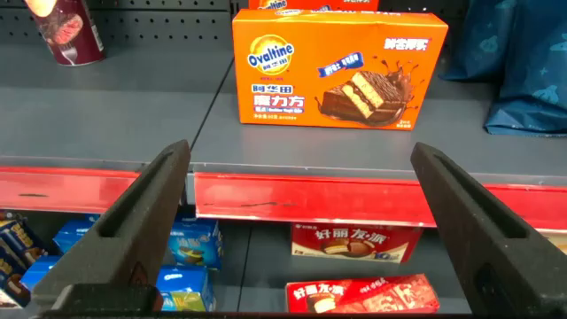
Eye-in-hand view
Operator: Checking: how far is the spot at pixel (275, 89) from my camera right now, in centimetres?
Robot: 26.4 cm
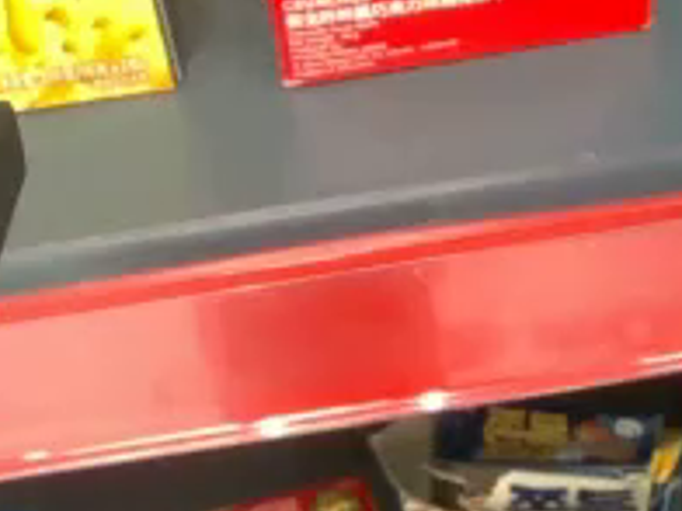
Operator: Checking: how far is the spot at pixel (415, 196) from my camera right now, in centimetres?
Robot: 24.8 cm
